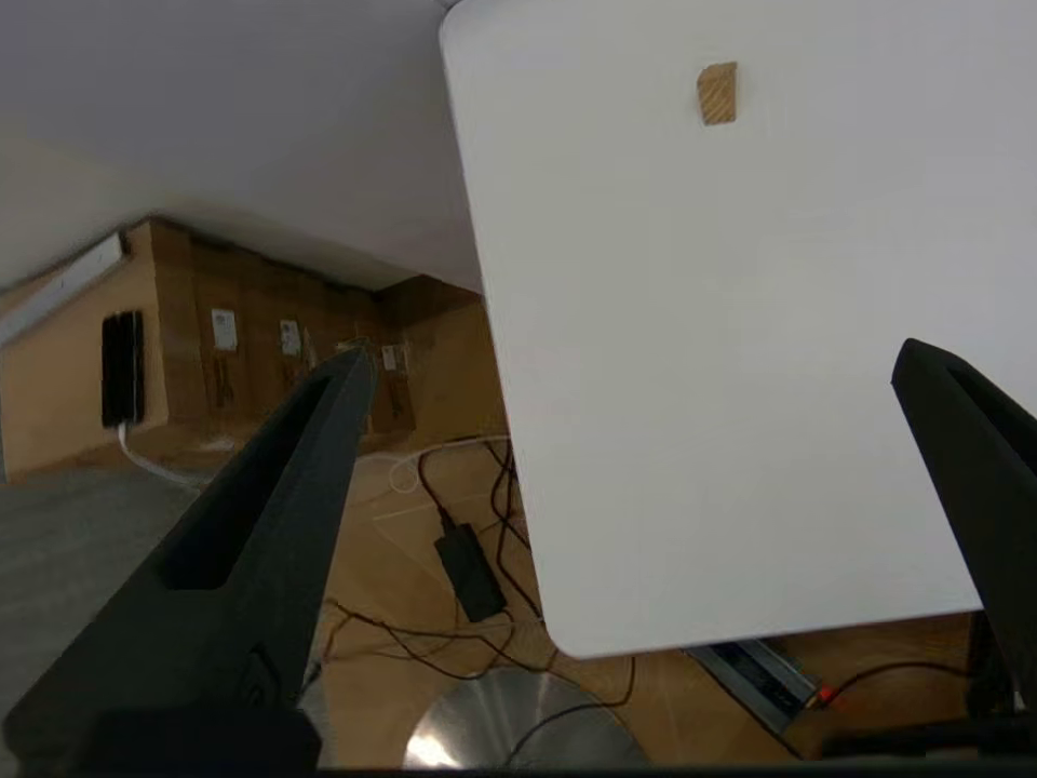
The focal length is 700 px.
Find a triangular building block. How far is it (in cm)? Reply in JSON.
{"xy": [717, 93], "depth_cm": 52.4}
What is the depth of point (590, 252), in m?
0.57
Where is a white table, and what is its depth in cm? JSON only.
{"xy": [752, 431], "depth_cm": 50.9}
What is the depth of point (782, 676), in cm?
119.1
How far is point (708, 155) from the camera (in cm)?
54.0
